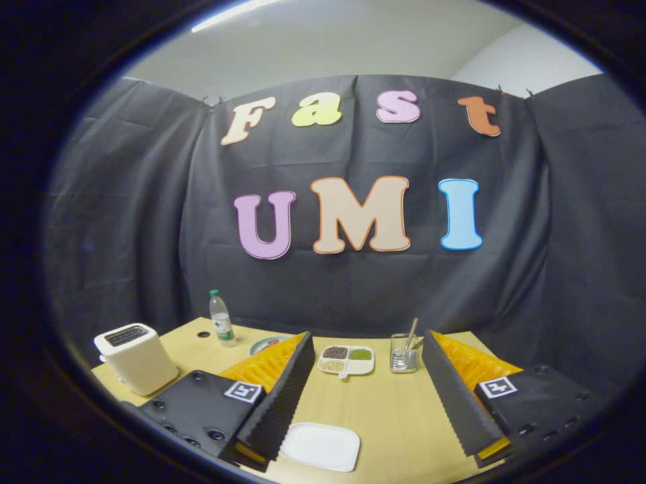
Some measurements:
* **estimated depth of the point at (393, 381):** 0.427 m
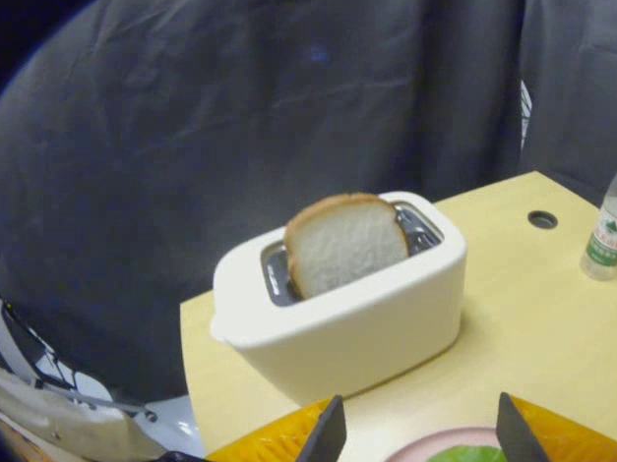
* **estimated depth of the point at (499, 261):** 0.398 m
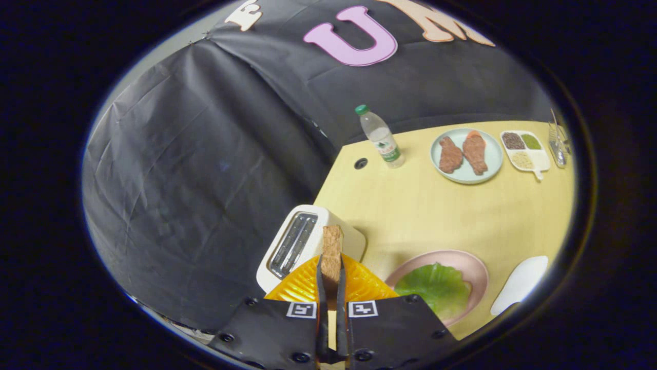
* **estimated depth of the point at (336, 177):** 0.625 m
